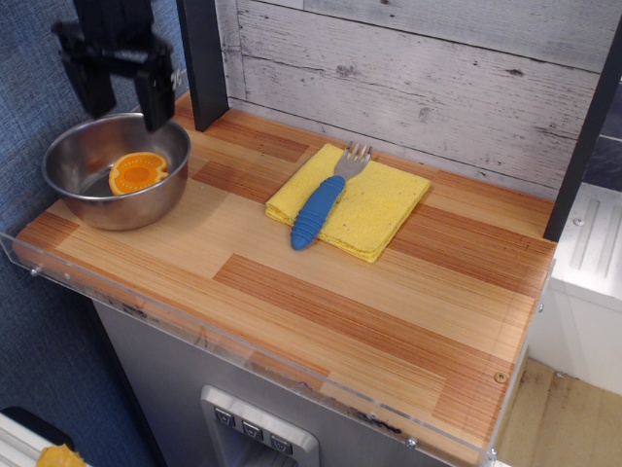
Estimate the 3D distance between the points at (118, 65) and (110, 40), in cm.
2.4
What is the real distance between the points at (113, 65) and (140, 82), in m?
0.032
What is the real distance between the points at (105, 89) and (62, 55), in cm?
4.1
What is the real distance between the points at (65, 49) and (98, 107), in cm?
4.7
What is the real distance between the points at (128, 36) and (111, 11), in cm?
2.4
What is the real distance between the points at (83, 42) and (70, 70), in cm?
2.9
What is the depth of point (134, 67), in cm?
41.5
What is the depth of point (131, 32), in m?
0.410
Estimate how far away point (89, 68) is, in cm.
43.3
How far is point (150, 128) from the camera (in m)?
0.436
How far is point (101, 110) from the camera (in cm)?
46.0
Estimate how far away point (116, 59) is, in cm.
42.4
